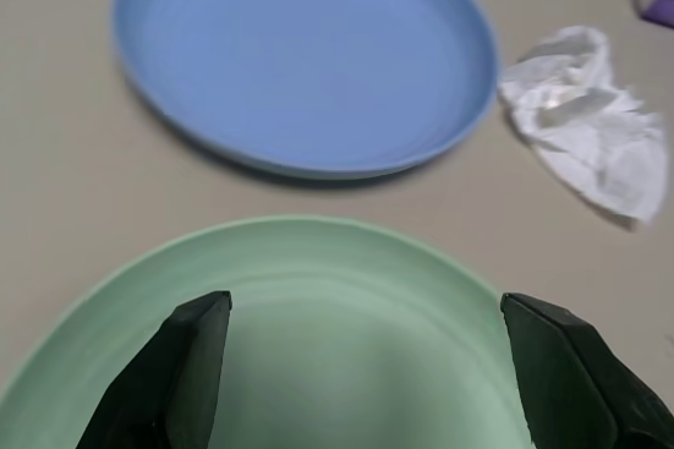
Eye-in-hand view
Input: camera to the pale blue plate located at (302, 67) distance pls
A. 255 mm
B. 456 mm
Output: A
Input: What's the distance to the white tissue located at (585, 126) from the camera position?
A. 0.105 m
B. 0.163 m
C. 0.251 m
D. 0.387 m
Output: C
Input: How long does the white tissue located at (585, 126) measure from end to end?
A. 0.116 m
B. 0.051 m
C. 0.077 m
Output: A
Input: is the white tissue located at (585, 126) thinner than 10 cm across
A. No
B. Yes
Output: B
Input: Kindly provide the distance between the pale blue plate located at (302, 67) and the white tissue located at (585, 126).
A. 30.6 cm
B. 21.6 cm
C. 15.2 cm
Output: C
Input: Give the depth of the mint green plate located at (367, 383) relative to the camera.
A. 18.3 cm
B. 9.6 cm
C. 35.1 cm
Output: A
